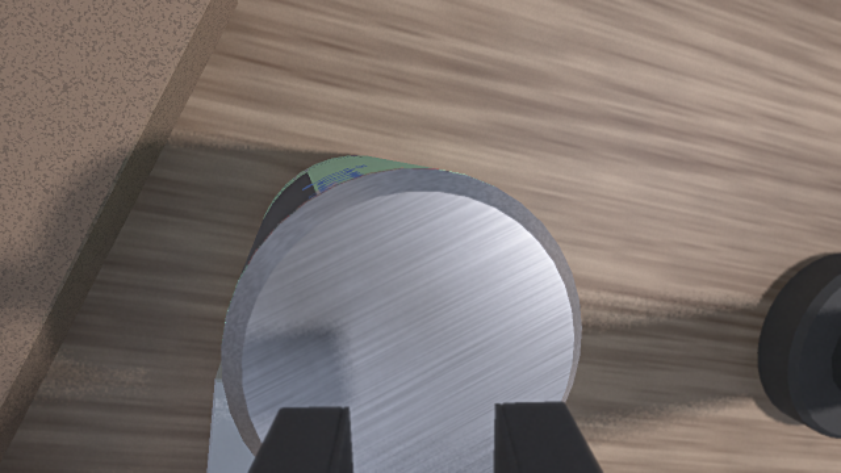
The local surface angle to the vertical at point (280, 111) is 90 degrees.
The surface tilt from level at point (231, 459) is 0 degrees.
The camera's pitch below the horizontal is 74 degrees.
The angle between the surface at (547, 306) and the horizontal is 0 degrees.
